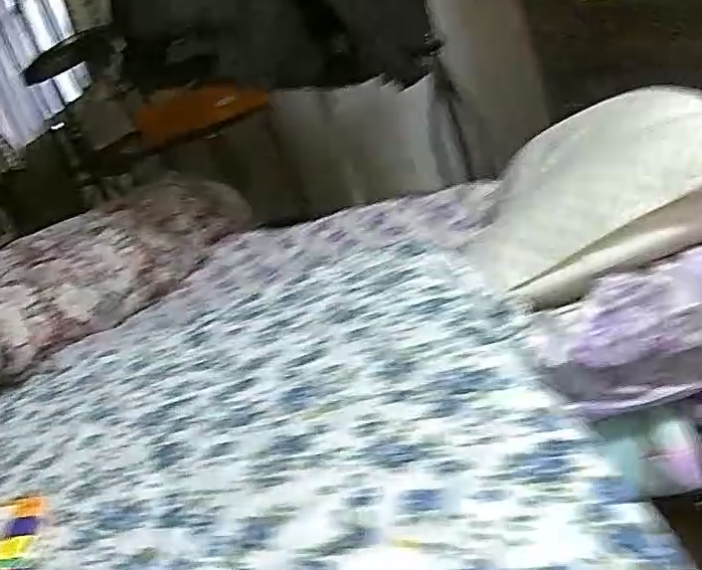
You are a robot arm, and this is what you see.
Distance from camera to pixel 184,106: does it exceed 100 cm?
Yes.
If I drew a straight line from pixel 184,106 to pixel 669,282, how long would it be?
153.9 cm.
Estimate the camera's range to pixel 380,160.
164.3 cm.
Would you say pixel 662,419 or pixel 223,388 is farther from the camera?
Pixel 662,419.
